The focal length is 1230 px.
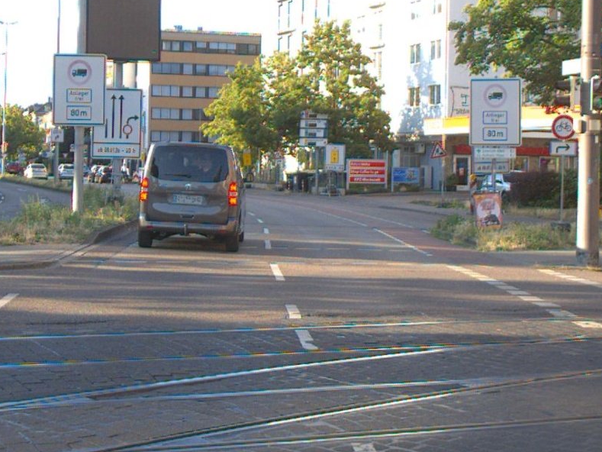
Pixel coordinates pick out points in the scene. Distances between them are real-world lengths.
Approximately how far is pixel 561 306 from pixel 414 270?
5.55 meters

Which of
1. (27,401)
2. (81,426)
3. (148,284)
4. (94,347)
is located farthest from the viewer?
(148,284)

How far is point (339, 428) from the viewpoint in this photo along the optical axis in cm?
770

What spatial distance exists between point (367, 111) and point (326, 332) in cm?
6728

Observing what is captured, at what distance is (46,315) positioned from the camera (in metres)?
12.8

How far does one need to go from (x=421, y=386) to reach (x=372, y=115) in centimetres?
7030

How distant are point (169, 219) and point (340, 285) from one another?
17.6 feet

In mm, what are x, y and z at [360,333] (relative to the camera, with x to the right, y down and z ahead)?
(583, 1010, 12386)

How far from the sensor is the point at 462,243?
97.2 ft

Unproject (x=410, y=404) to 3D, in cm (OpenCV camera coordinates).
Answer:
(75, 117, 867)

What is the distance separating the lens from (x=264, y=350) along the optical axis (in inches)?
432

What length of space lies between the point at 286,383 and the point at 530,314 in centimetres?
594

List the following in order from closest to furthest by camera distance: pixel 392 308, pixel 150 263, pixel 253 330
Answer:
pixel 253 330 → pixel 392 308 → pixel 150 263

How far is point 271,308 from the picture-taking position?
548 inches

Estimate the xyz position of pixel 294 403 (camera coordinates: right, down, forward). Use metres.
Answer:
(-0.05, 1.15, 8.48)

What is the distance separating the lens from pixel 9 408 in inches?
315

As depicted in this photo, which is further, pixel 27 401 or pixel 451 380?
pixel 451 380

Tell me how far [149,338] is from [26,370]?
2128 mm

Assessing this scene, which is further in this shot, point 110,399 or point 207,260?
point 207,260

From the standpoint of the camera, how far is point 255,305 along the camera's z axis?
559 inches

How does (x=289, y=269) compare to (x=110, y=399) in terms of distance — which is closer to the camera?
(x=110, y=399)

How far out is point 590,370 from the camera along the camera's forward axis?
10.4 metres

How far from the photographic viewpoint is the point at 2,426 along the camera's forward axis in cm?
733
